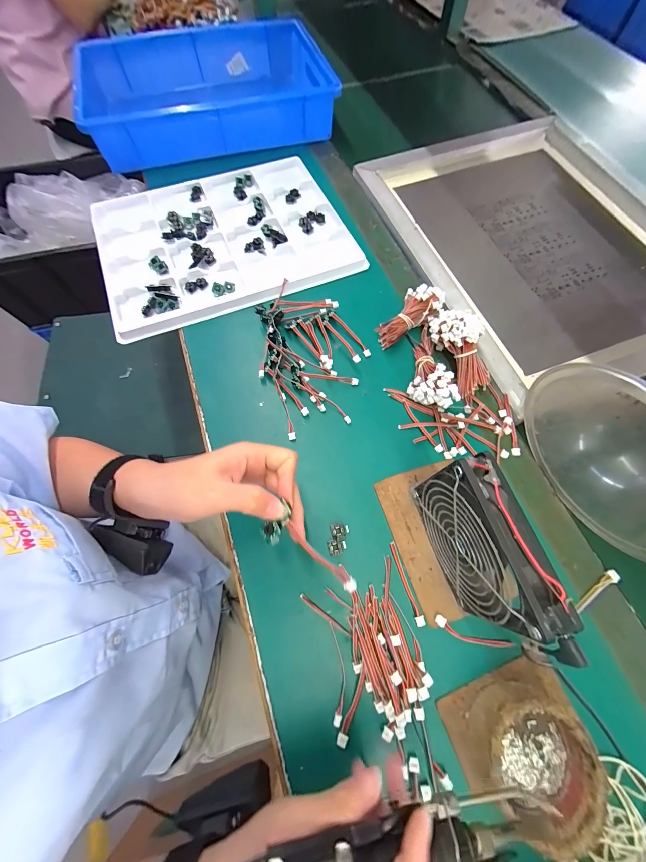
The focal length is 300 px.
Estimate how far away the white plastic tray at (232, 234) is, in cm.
46.4
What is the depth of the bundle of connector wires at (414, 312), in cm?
39.1
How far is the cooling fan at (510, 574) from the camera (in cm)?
24.9
